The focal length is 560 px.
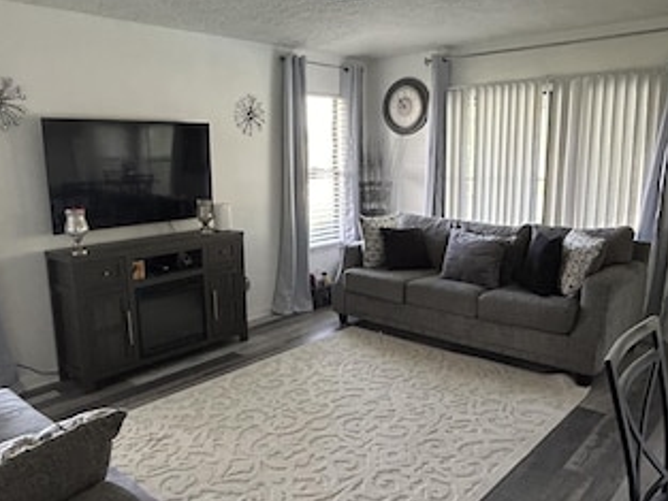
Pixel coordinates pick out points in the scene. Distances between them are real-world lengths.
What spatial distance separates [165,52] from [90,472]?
140 inches

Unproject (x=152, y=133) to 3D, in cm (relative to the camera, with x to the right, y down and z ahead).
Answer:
(-132, -85, 402)

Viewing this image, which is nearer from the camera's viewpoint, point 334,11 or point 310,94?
point 334,11

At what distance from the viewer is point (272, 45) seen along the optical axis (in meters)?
4.86

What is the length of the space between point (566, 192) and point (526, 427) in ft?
8.34

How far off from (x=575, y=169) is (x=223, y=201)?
298 cm

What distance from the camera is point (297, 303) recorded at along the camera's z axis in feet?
16.9

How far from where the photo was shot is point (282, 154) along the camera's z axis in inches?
197

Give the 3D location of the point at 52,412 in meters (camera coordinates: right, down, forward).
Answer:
(-1.65, 0.95, 3.20)

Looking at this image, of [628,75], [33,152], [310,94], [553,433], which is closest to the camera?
[553,433]

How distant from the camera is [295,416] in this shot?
3.04 metres

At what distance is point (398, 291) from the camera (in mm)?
4265

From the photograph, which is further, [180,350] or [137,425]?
[180,350]

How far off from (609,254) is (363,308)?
6.02 ft

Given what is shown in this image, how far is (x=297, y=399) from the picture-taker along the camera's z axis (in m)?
3.26

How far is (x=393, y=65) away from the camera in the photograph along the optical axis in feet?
18.8

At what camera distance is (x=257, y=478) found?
97.3 inches

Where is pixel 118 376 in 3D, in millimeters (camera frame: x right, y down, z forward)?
(-1455, 852, 3692)

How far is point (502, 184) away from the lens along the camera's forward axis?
518cm

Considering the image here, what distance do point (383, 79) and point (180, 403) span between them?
4002mm

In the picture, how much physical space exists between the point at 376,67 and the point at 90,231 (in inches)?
137

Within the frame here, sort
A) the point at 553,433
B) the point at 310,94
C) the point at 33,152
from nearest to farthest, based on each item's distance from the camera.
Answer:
1. the point at 553,433
2. the point at 33,152
3. the point at 310,94

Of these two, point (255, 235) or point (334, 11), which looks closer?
point (334, 11)
